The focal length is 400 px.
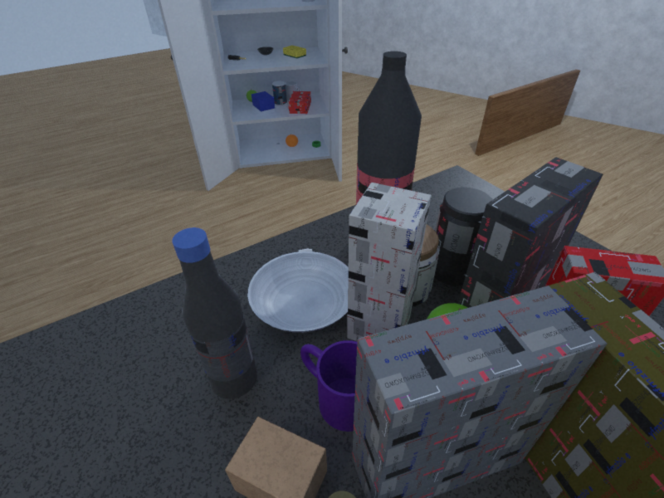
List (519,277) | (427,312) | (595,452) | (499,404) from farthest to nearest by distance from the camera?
(427,312) > (519,277) > (595,452) > (499,404)

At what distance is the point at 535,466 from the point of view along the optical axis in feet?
1.369

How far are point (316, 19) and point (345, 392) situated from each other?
7.072ft

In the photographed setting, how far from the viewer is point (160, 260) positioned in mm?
1679

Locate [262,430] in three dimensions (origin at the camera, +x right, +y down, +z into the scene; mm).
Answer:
(-70, 184, 405)

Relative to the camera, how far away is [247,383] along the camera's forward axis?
1.599ft

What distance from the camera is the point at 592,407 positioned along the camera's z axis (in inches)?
12.86

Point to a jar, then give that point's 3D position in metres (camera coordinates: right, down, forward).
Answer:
[458,232], at (0.176, -0.023, 0.558)

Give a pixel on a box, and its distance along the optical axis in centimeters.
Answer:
(383, 258), 43.6 centimeters

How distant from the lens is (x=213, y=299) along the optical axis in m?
0.393

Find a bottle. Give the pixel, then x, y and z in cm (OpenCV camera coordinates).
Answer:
(214,318), at (-11.7, 6.9, 39.9)

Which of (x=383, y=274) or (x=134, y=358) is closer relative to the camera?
(x=383, y=274)

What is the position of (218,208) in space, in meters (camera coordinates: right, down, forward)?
(-0.554, -0.197, 1.957)

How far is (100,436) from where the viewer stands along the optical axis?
18.03 inches

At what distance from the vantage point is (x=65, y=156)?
2.392 m

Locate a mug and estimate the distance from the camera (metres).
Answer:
[338,378], 0.503 metres

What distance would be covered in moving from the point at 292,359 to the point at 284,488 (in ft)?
0.597

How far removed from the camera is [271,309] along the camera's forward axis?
0.588 m

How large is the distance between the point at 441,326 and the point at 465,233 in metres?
0.284

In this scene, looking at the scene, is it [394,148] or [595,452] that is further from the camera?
[394,148]

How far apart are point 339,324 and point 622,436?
34.4 centimetres
